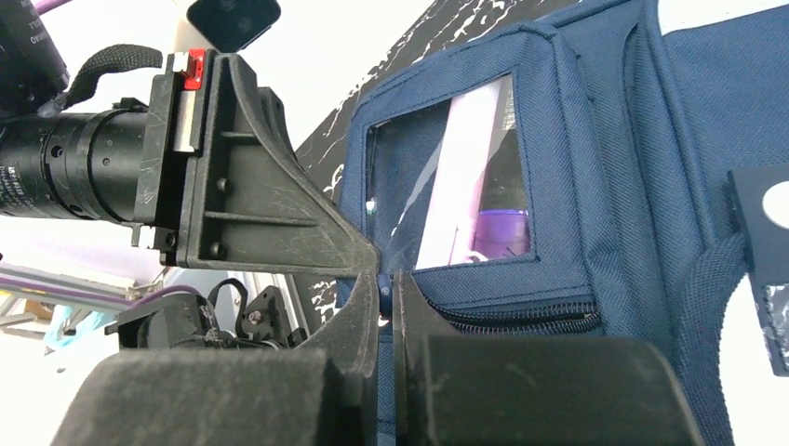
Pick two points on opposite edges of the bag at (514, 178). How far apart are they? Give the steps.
Actual span ~ 17.4 cm
Edge pixels: (348, 146), (737, 223)
Span in the image = sqrt((737 - 348)**2 + (223 - 146)**2) = 397 px
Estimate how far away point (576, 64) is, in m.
0.17
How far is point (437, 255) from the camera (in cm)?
17.8
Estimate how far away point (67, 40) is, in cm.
41.2
